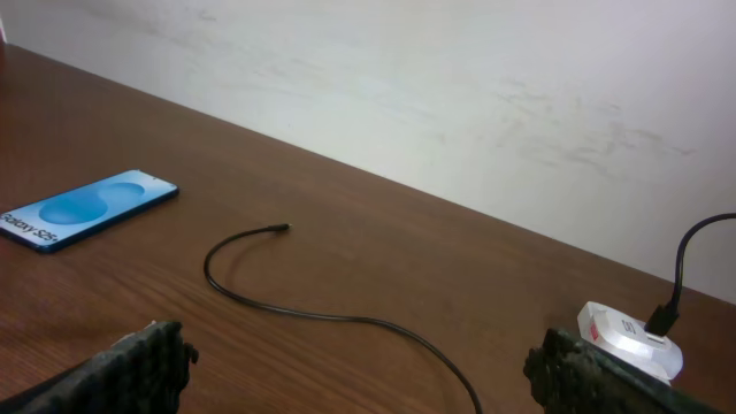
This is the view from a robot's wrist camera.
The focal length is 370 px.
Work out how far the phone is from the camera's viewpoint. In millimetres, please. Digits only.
354
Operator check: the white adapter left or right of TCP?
right
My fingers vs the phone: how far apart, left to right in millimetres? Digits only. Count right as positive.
-299
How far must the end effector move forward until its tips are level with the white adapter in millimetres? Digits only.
183
